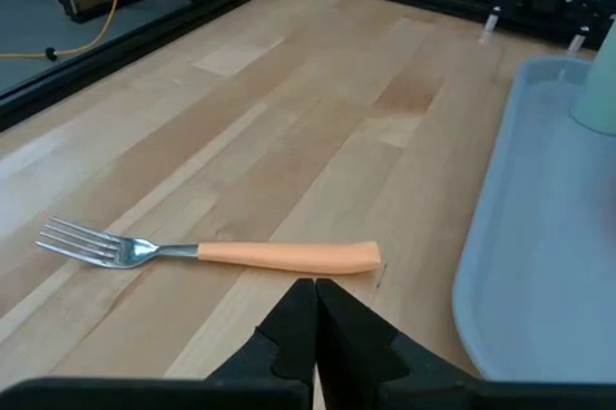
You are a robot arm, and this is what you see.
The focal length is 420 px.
the fork located at (203, 251) lateral position vs fingertips (cm):
left 5.1
TCP to the fork located at (203, 251) along tool axis (cm):
13.1
